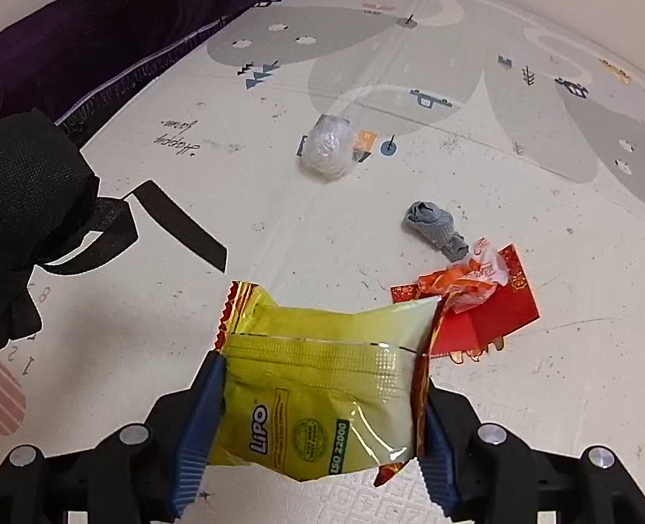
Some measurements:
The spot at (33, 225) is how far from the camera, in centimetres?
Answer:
13.3 cm.
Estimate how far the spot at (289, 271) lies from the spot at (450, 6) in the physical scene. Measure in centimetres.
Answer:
91.5 cm.
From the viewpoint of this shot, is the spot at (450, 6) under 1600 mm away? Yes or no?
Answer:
Yes.
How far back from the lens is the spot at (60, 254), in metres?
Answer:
0.158 m.
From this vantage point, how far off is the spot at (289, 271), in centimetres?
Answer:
42.3 cm.
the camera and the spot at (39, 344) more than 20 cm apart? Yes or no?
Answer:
Yes.
